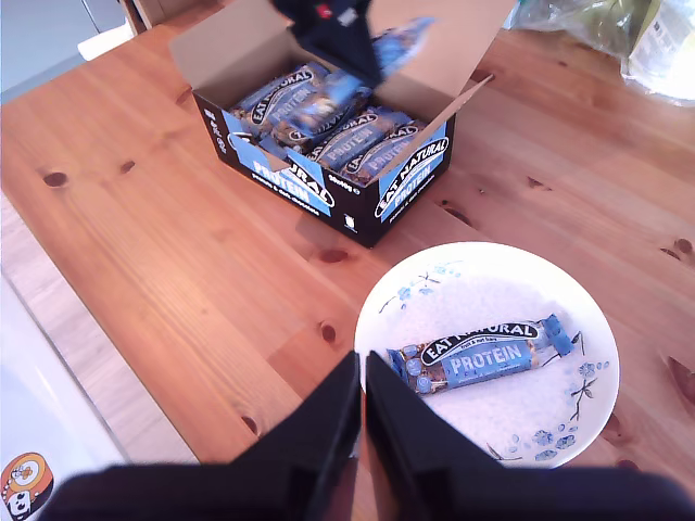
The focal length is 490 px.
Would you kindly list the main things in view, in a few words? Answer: Box, protein bars, plate, wooden table, grippers
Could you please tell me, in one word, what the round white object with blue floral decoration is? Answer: Plate
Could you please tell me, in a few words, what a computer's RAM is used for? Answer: Temporarily storing data in use
Give me the range from the camera to the table at (186, 262). Measure in cm. Round it. Answer: 49 centimetres.
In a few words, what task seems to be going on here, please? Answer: Moving bars between box and plate
Give the depth of pixel (623, 250) relative to the camera. Measure in cm. Round it. Answer: 46 centimetres.
What's the range from the camera to pixel (242, 297)? Measure in cm. Round it. Answer: 46 centimetres.
